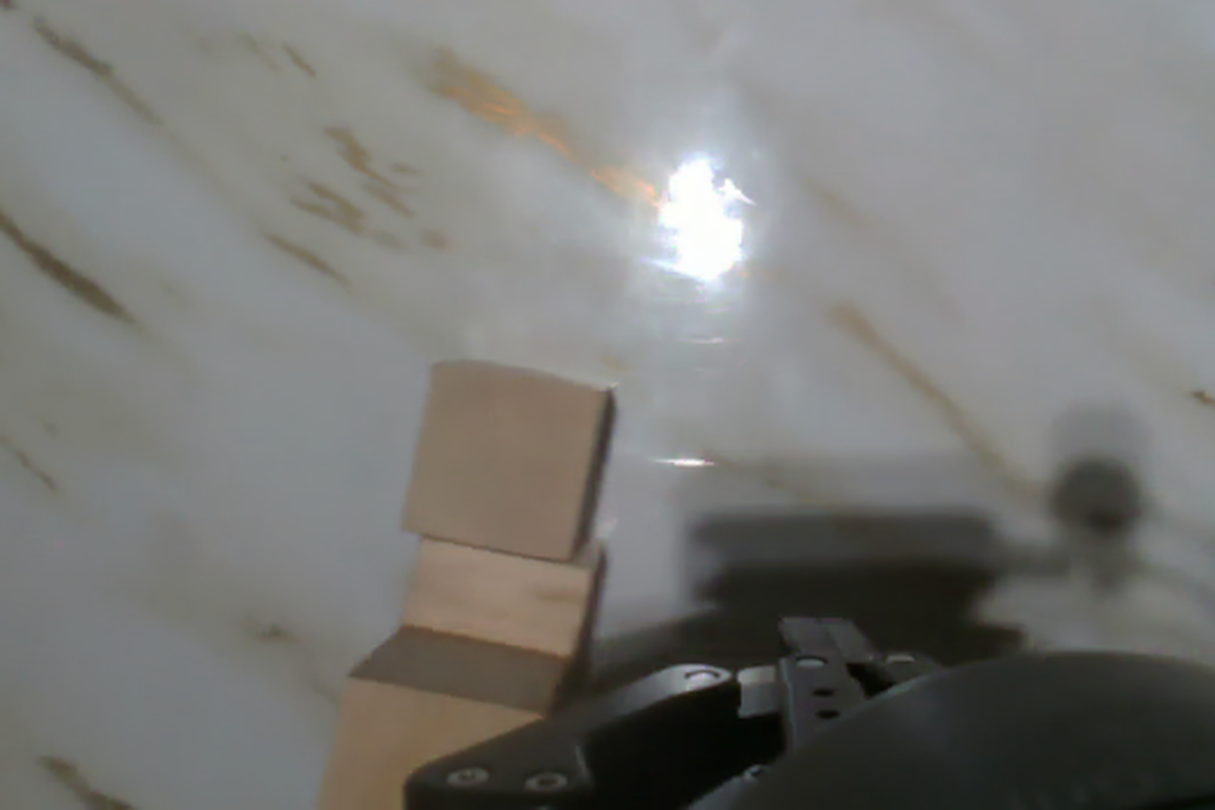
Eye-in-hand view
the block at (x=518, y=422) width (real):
5.0 cm
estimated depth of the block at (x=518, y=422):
28.6 cm
